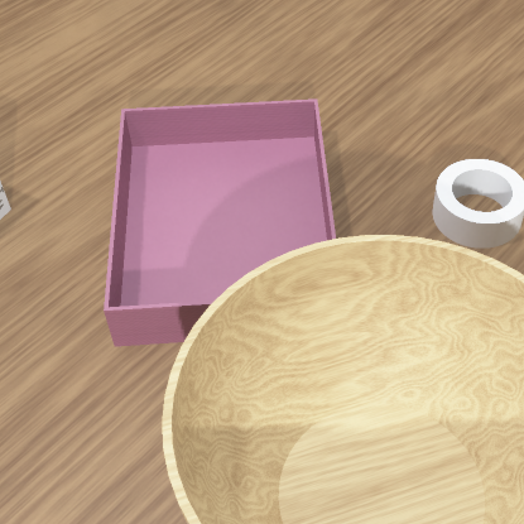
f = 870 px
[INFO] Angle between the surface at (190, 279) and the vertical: 90°
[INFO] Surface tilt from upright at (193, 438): 19°
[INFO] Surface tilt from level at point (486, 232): 90°
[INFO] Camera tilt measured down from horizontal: 49°
